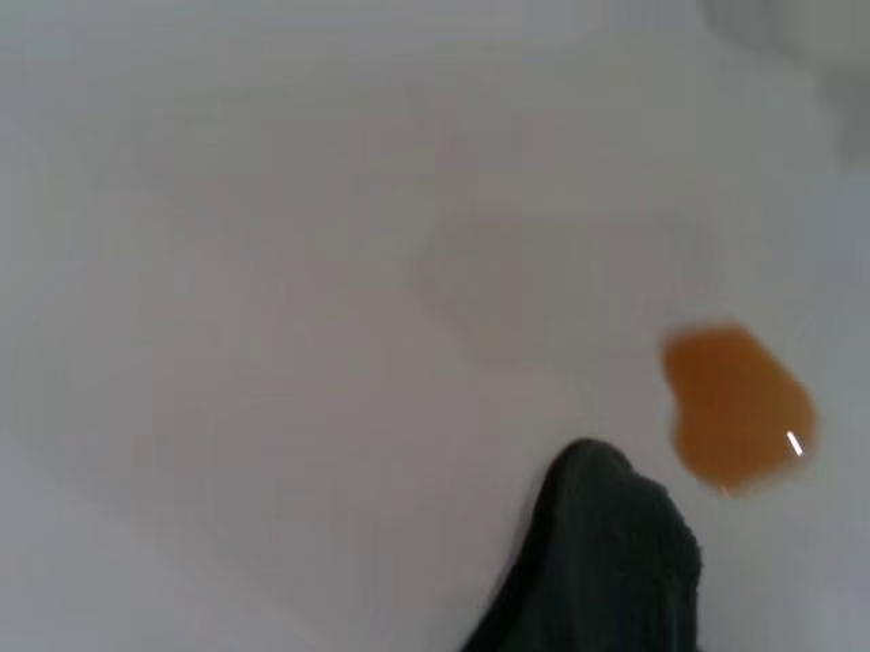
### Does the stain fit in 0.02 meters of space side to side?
No.

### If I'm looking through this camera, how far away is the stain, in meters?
The stain lies at roughly 0.265 meters from the camera.

